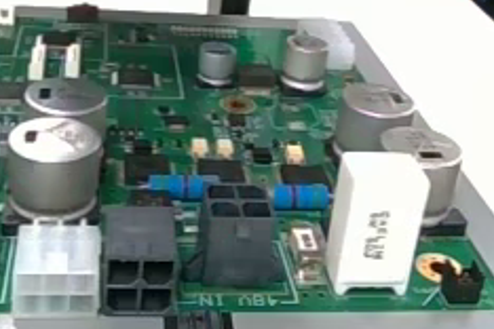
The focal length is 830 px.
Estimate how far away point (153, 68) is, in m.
0.243
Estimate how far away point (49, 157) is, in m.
0.164
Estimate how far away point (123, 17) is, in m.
0.278
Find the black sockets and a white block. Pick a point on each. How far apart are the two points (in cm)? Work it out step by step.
Black sockets: pixel (142, 275), depth ≈ 14.5 cm
White block: pixel (374, 216), depth ≈ 15.3 cm
Difference in the image plane ≈ 4.3 cm
Depth difference = 15.3 - 14.5 = 0.8 cm
Distance = √(difference in the image plane² + depth difference²) = √(4.3² + 0.8²) = 4.4 cm
